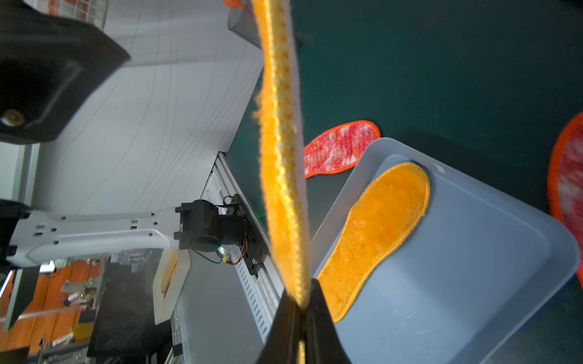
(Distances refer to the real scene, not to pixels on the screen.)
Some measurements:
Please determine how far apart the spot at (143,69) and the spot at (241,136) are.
273 mm
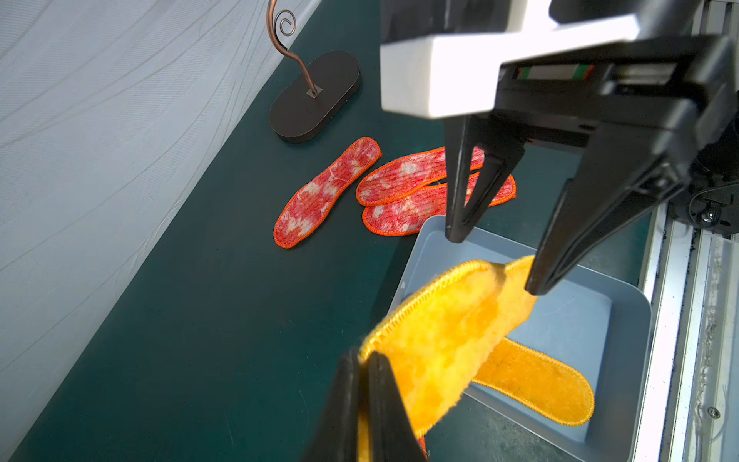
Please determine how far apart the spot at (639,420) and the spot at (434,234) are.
281 mm
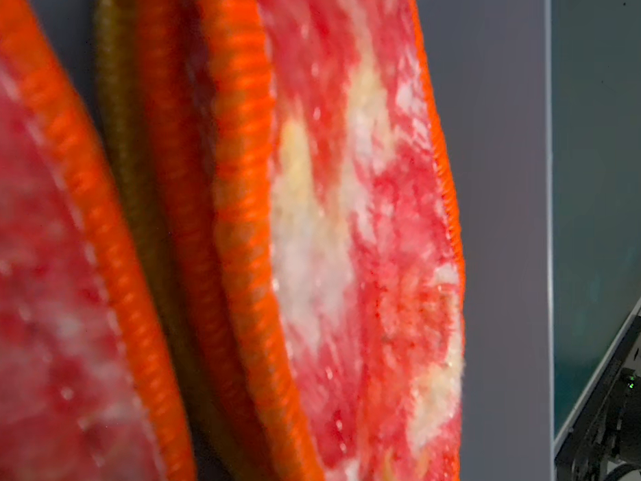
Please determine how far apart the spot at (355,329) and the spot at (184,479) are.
35 mm
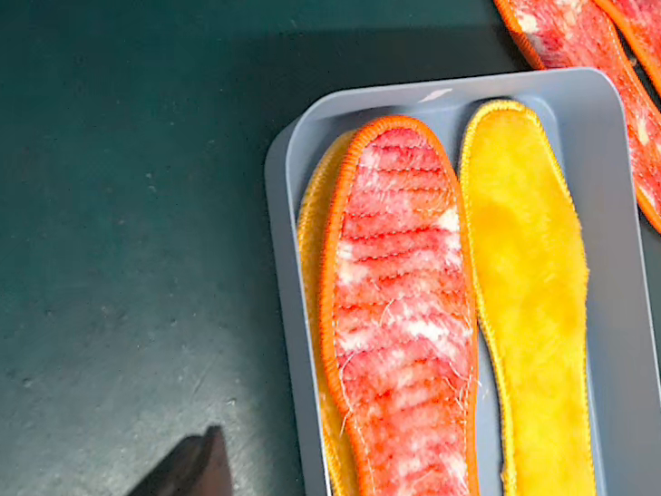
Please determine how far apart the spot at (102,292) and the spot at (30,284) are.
21 mm
